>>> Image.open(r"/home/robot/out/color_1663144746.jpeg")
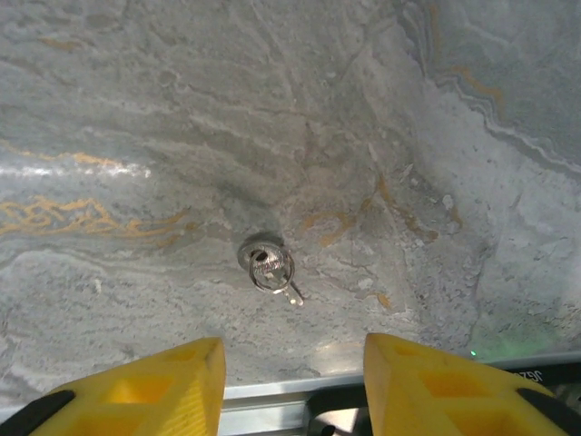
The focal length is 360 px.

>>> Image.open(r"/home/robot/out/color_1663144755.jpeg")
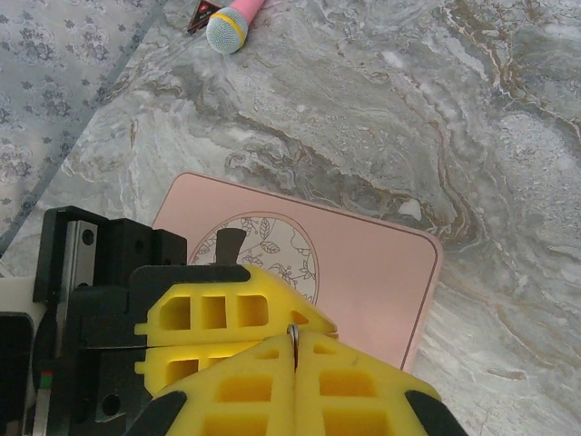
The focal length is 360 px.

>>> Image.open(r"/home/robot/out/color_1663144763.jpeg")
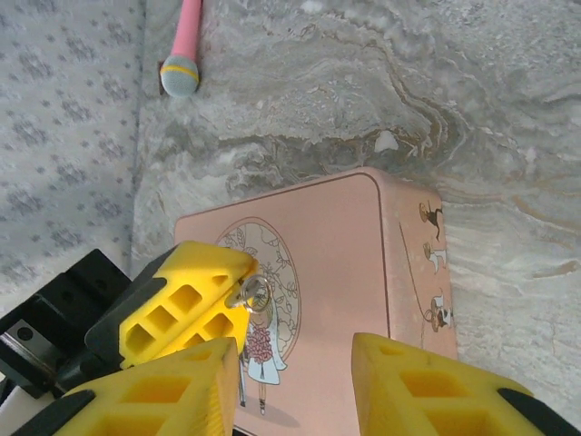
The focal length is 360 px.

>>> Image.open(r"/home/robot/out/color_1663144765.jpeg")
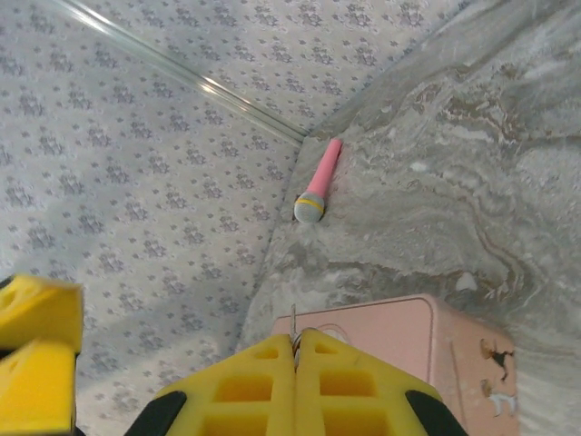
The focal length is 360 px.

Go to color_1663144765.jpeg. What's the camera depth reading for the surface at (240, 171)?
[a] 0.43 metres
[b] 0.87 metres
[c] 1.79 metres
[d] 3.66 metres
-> [b]
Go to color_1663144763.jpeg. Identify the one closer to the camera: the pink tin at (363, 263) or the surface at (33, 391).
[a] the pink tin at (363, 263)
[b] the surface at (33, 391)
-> [b]
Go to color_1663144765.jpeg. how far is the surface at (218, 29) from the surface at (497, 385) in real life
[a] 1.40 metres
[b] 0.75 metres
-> [b]
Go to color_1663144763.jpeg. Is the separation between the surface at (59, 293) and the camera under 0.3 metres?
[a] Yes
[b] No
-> [a]
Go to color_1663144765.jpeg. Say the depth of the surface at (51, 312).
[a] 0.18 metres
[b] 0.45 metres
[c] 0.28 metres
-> [a]
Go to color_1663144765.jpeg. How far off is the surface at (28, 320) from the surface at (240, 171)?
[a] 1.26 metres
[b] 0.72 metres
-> [b]
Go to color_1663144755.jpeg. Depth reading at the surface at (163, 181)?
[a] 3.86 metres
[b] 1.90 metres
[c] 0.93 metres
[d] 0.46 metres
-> [d]
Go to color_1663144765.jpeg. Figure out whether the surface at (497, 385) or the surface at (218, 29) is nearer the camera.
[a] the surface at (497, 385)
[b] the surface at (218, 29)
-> [a]
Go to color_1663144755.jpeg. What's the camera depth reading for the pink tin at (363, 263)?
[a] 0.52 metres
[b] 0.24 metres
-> [b]
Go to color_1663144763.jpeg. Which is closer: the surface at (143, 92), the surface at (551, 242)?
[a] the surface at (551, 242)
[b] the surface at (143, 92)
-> [a]
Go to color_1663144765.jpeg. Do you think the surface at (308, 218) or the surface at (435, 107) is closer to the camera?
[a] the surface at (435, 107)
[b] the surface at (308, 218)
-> [a]
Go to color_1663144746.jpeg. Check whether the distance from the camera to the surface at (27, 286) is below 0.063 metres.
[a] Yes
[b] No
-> [b]
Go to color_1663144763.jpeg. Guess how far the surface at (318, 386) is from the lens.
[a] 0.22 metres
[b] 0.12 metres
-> [a]
